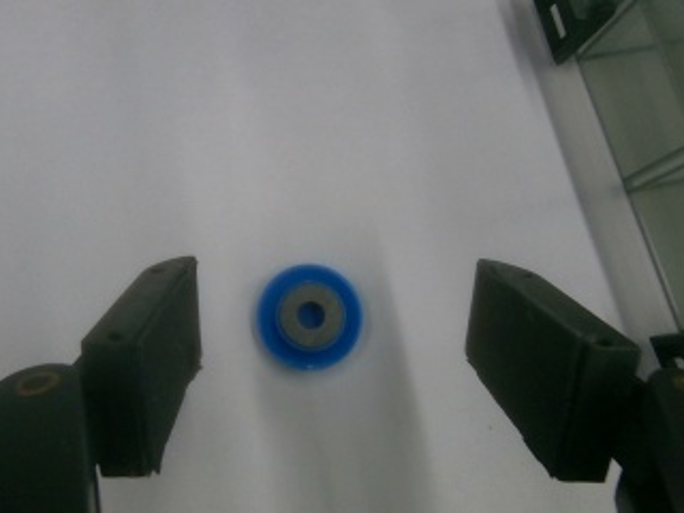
Question: Compute the depth of the blue disc in camera coordinates. Reply in plain English.
Answer: It's roughly 12.8 cm from the lens.

Question: Edge to edge, how wide is the blue disc? Reply in plain English.
Answer: 2.9 cm or so.

